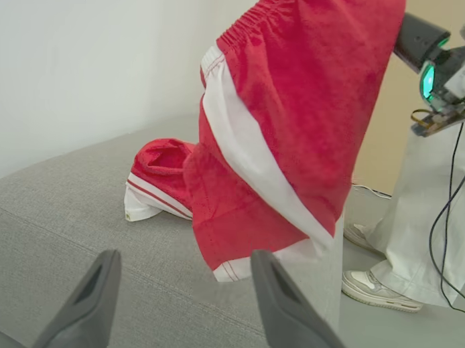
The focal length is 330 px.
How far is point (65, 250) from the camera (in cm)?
41.0
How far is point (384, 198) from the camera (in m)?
1.65
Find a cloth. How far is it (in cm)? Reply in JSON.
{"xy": [295, 63], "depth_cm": 21.5}
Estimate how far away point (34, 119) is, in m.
0.63
